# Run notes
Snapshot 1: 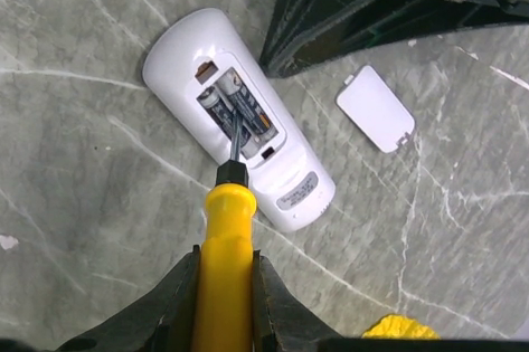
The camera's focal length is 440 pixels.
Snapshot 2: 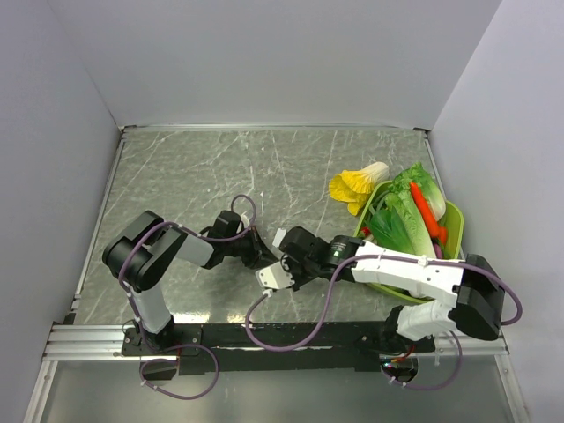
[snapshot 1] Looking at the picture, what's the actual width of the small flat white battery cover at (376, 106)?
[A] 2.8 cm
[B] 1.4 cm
A
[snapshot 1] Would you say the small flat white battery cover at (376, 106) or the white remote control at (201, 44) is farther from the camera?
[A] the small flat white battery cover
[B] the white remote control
A
